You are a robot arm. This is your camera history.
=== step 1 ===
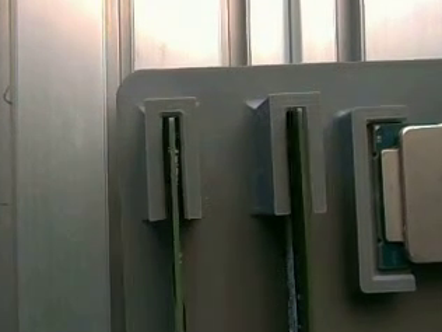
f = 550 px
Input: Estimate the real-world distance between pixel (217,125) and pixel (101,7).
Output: The vector from pixel (217,125) to pixel (101,7) has a length of 0.057 m.
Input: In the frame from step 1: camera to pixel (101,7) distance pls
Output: Along the camera's viewing axis, pixel (101,7) is 0.189 m out.
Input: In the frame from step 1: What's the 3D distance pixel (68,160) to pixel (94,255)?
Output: From pixel (68,160) to pixel (94,255) it is 0.033 m.
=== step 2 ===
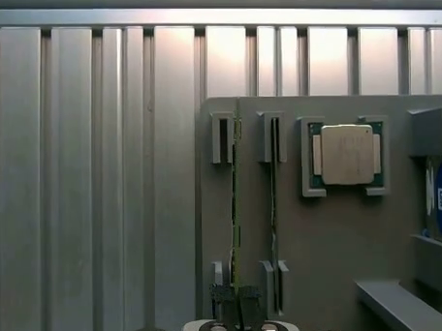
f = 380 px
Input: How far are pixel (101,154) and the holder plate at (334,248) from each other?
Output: Measured in 3D, the distance from pixel (101,154) to the holder plate at (334,248) is 0.190 m.
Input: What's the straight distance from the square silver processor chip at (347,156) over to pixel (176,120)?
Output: Pixel (176,120) lies at a distance from the square silver processor chip at (347,156) of about 0.130 m.
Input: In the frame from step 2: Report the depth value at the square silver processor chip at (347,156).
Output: The range from the camera to the square silver processor chip at (347,156) is 0.276 m.
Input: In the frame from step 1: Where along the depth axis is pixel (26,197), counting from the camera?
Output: The estimated depth of pixel (26,197) from the camera is 0.179 m.
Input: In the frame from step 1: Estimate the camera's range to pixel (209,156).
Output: From the lens, pixel (209,156) is about 0.183 m away.
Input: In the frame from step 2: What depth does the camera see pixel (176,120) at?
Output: The distance from the camera to pixel (176,120) comes out to 0.291 m.
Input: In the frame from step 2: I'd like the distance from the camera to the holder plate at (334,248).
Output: The image puts the holder plate at (334,248) at a depth of 0.290 m.
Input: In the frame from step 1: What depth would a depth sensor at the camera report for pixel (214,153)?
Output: The estimated depth of pixel (214,153) from the camera is 0.184 m.
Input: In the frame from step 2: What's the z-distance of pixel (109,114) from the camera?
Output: In camera coordinates, pixel (109,114) has a depth of 0.290 m.
